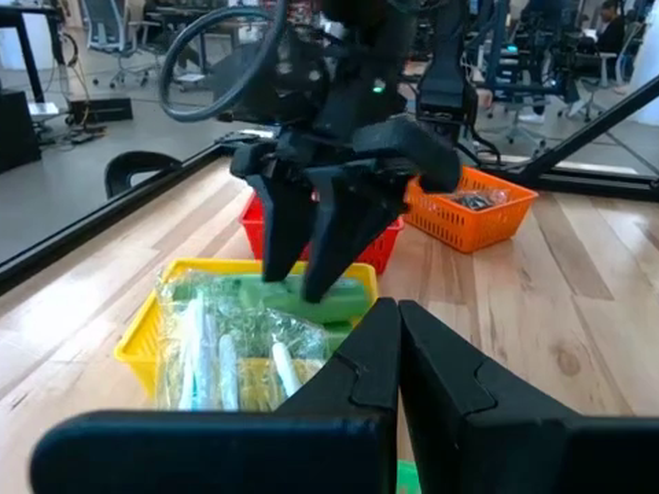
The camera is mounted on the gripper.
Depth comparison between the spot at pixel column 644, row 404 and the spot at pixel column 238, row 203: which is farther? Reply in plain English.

Measured from the camera, the farther of the spot at pixel column 644, row 404 and the spot at pixel column 238, row 203 is the spot at pixel column 238, row 203.

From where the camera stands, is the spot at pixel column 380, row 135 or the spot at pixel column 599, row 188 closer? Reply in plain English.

Of the two, the spot at pixel column 380, row 135 and the spot at pixel column 599, row 188, the one nearest the camera is the spot at pixel column 380, row 135.

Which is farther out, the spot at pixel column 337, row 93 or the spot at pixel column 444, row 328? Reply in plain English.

Given the spot at pixel column 337, row 93 and the spot at pixel column 444, row 328, the farther one from the lens is the spot at pixel column 337, row 93.

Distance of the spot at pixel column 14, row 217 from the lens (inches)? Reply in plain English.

From the lens, the spot at pixel column 14, row 217 is about 104.6 in away.

